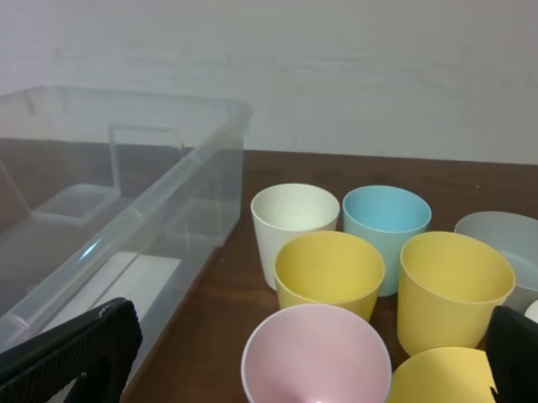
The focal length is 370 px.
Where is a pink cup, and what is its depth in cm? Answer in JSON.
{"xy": [316, 358], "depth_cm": 23.0}
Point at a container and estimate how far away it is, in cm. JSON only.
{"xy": [98, 171], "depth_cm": 46.6}
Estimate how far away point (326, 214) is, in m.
0.337
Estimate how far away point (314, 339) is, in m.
0.223
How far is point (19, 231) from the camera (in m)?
0.401
